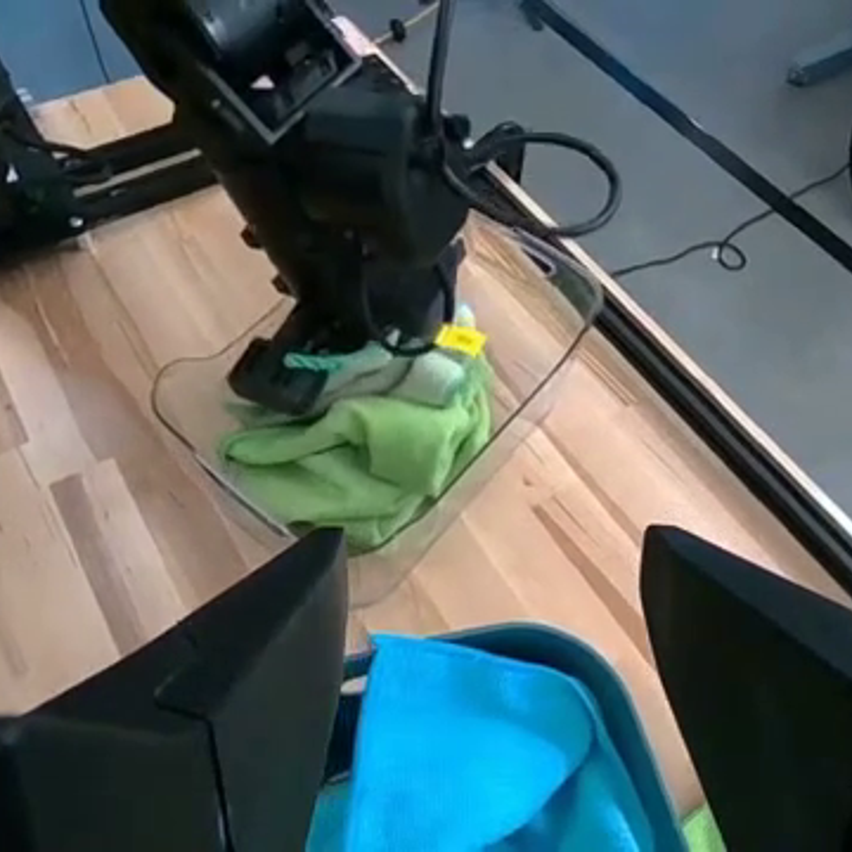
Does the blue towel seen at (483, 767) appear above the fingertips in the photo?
no
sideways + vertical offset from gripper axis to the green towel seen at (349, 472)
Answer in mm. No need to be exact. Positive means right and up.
(-62, -132)
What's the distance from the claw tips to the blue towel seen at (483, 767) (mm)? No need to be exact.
249
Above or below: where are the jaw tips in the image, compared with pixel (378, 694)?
above
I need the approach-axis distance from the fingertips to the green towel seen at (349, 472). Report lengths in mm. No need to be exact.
325
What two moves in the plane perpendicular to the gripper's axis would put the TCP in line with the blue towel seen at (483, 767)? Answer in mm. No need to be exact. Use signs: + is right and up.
(10, -194)
